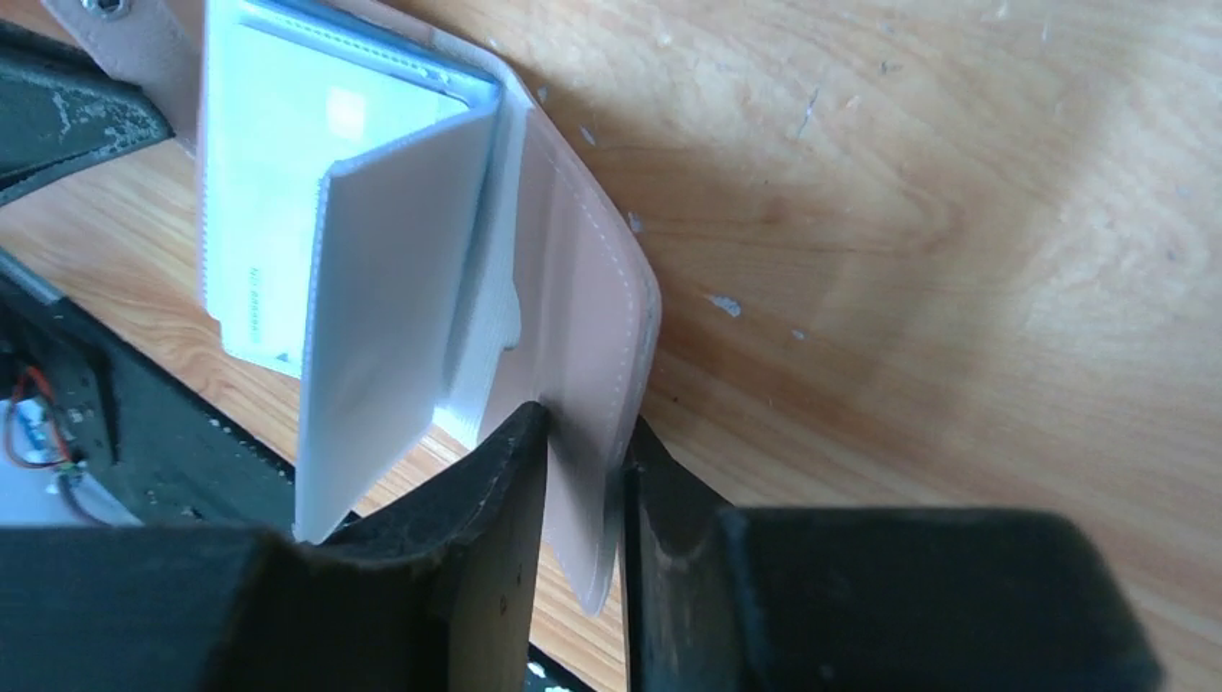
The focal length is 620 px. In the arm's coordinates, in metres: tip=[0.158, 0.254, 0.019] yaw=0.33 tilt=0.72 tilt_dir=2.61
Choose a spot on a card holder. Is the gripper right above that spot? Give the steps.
Card holder: at (558, 287)
Where the gripper would land: (580, 417)
Offset right in the image ~ -0.001 m
Offset up in the image ~ 0.033 m
Image right, in the arm's axes = (cos(yaw), sin(yaw)) = (cos(0.33), sin(0.33)) = (0.946, 0.324)
Image up, in the arm's axes = (-sin(yaw), cos(yaw)) = (-0.324, 0.946)
Move = offset right * image right + offset up * image up = -0.001 * (0.946, 0.324) + 0.033 * (-0.324, 0.946) = (-0.012, 0.031) m
New position = tip + move = (0.158, 0.254) + (-0.012, 0.031) = (0.146, 0.285) m
Distance to move = sqrt((-0.012)**2 + 0.031**2) = 0.033 m
Lined up (within 0.02 m)? 0.033 >= 0.02, so no
